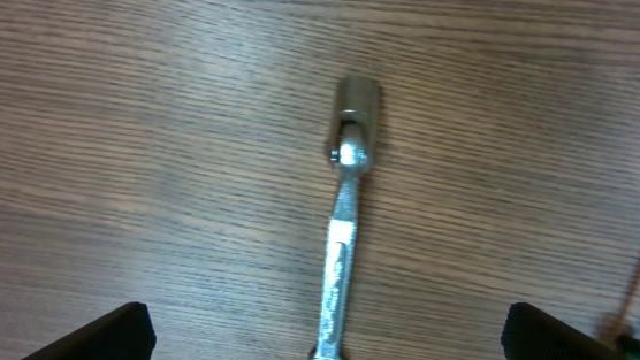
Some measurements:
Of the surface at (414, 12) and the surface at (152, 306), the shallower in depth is the surface at (414, 12).
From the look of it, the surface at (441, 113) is 0.14 m from the camera.
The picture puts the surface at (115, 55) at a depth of 0.15 m.
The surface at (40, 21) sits 0.15 m from the camera.
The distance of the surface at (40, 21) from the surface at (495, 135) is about 0.18 m.
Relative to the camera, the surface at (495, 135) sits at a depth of 0.14 m.
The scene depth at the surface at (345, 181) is 0.14 m.
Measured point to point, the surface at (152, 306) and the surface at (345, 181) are 0.12 m apart.
